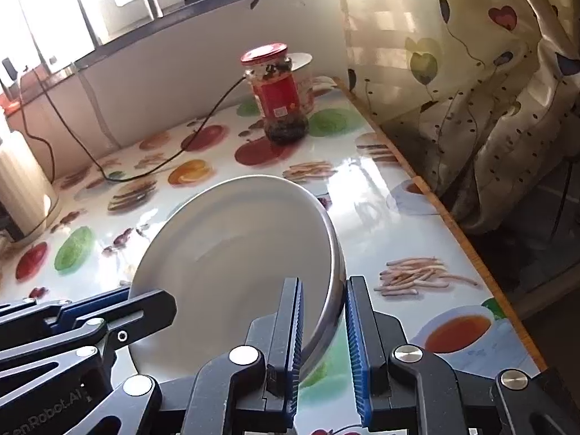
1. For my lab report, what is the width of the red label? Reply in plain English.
Maybe 2.1 inches.
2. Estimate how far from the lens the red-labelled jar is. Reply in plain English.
Approximately 16.6 inches.
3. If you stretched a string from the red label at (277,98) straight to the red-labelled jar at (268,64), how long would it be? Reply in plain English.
My estimate is 1.9 inches.
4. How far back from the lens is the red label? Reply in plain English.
17.8 inches, roughly.
